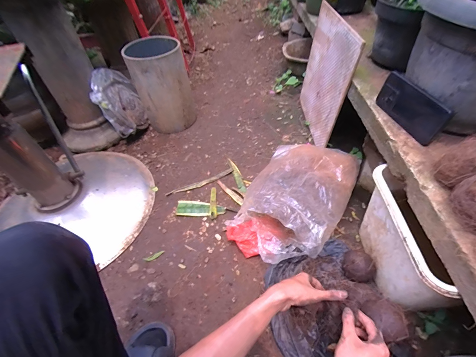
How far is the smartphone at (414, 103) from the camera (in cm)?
51.7
